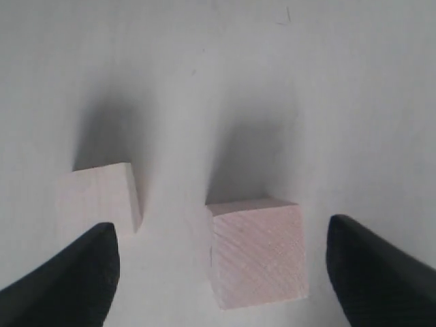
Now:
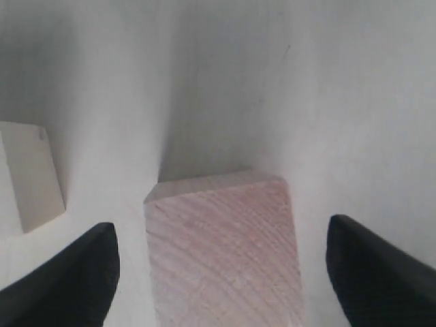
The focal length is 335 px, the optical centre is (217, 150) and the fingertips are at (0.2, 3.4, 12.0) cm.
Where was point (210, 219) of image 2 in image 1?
[253, 227]
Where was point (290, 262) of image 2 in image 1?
[300, 256]
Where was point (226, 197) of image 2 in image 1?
[263, 214]
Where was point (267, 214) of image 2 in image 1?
[287, 226]
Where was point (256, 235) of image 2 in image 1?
[280, 238]
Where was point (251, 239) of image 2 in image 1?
[277, 241]
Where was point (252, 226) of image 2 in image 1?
[278, 233]
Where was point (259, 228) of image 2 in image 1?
[282, 234]
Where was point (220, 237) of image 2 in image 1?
[259, 239]
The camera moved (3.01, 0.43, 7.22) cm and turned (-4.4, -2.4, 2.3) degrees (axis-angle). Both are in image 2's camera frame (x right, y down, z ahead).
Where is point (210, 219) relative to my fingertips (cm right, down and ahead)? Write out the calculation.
In image 1: (253, 227)
Lens distortion: small
Without the rotation = (253, 227) rotated by (4.4, 2.4, -2.3) degrees = (269, 199)
Shift in x = 269 - 210 = 59 px
Pixels from centre = 269 - 217 = 52 px
Depth = (focal length * move right - pixels from centre * move ahead) / shift = (335 * 3.01 - 52 * 7.22) / 59 = (1008.35 - 375.44) / 59 = 632.91 / 59 = 10.7 cm
Right of the camera = (x - centre x) * depth / focal length = (210 - 217) * 10.7 / 335 = -0.2 cm
Down from the camera = (y - centre y) * depth / focal length = (219 - 150) * 10.7 / 335 = 2.2 cm
From the fingertips = (right, down, depth) - fingertips = (-0.2, 2.2, 10.7) - (0.2, 3.4, 12.0) = (-0.4, -1.2, -1.3) cm
Would the fingertips close on that exact spot? maybe
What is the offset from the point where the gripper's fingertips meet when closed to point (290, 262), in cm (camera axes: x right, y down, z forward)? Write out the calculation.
In image 1: (300, 256)
Lens distortion: small
Without the rotation = (300, 256) rotated by (4.4, 2.4, -2.3) degrees = (317, 226)
Shift in y = 226 - 262 = -36 px
Pixels from centre = 226 - 150 = 76 px
Depth = (focal length * move down - pixels from centre * move ahead) / shift = (335 * 0.43 - 76 * 7.22) / (-36) = (144.05 - 548.72) / (-36) = -404.67 / (-36) = 11.2 cm
Right of the camera = (x - centre x) * depth / focal length = (290 - 217) * 11.2 / 335 = 2.4 cm
Down from the camera = (y - centre y) * depth / focal length = (262 - 150) * 11.2 / 335 = 3.7 cm
From the fingertips = (right, down, depth) - fingertips = (2.4, 3.7, 11.2) - (0.2, 3.4, 12.0) = (2.2, 0.3, -0.8) cm
Would the fingertips close on that exact spot? maybe
